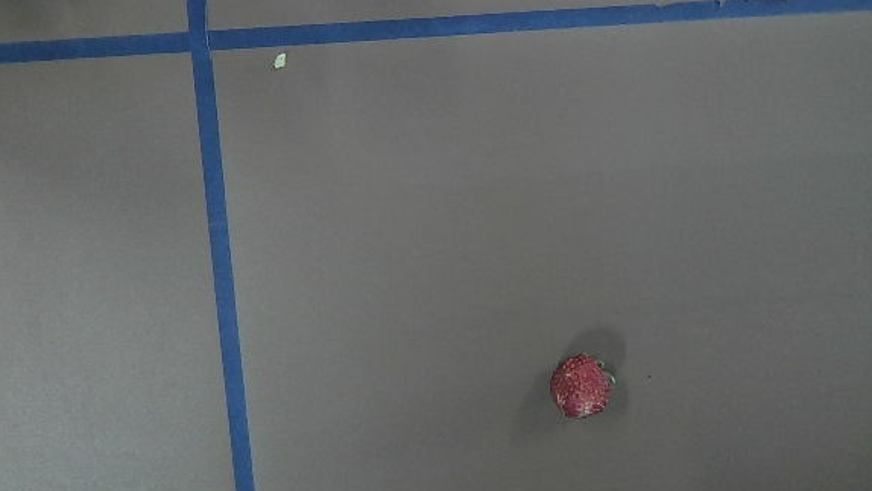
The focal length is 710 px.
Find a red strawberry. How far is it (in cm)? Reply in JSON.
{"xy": [581, 386], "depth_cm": 35.4}
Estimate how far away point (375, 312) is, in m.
0.371
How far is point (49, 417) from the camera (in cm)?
36.6
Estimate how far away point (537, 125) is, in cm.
36.6
